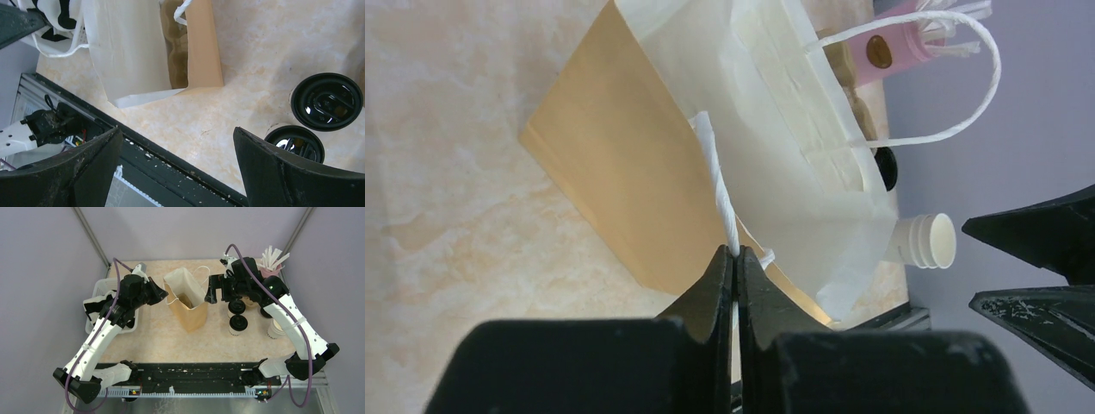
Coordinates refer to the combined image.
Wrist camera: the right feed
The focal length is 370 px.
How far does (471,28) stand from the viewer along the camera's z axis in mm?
351

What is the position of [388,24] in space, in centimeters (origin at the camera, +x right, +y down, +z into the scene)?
(-29.8, -15.7, 31.6)

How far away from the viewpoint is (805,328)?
33 mm

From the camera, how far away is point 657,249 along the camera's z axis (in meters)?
0.310

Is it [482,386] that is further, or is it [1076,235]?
[1076,235]

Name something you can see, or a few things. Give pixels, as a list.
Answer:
- bag handle (720, 185)

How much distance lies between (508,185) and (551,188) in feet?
0.127

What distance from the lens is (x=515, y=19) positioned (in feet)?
1.230

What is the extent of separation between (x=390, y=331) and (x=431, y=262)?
60 mm

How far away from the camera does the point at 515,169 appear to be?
36.5 cm

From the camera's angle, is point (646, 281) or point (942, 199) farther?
point (942, 199)

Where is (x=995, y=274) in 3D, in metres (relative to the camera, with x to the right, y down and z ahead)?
(0.505, 0.131, 0.716)

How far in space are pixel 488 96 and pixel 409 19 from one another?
3.18 inches

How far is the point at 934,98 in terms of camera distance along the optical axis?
2.552 ft

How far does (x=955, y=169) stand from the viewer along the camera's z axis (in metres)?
0.758

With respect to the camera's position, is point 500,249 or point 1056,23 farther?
point 1056,23

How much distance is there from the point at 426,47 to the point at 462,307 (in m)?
0.235

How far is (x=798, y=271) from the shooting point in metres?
0.278
